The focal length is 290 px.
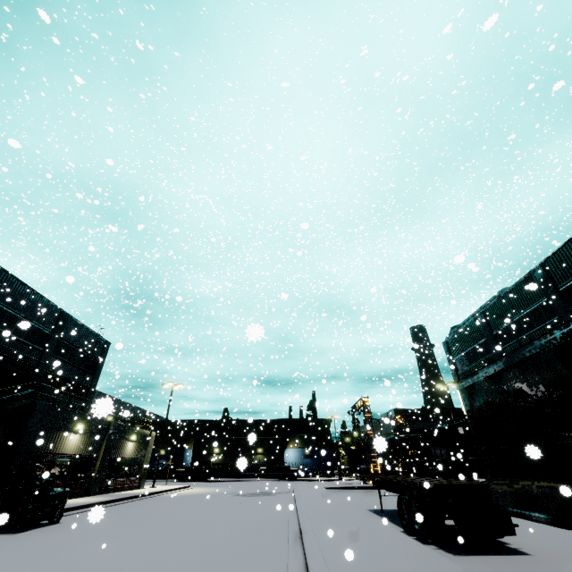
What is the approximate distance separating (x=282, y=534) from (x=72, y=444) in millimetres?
17290

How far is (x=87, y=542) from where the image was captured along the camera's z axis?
857cm

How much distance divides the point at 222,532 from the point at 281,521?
299 centimetres

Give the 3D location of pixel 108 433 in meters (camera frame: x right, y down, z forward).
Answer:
(-13.98, 11.58, 22.53)

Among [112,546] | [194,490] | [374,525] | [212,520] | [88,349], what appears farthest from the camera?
[88,349]

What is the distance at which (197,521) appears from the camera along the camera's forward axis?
39.0ft

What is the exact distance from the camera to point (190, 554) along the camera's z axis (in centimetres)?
733

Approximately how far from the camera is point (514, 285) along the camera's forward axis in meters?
25.0

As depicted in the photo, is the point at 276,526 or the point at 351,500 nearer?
the point at 276,526

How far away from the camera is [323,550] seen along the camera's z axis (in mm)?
6469

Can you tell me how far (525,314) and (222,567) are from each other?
2822 centimetres

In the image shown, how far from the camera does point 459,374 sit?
1309 inches

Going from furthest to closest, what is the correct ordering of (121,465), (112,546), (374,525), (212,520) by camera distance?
(121,465), (212,520), (374,525), (112,546)

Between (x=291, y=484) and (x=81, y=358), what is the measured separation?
29.4m

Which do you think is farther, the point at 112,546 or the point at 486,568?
the point at 112,546

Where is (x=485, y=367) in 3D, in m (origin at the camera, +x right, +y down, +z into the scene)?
(4.68, 1.92, 6.70)

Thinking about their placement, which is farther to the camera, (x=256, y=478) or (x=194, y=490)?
(x=256, y=478)

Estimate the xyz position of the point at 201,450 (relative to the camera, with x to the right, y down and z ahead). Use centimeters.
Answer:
(-1571, 3067, 5319)

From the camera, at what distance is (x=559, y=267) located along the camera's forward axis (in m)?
20.9

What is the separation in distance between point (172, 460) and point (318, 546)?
215 ft

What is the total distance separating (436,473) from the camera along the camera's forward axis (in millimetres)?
29203

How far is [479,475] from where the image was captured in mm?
22500

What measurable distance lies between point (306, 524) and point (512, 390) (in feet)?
25.4
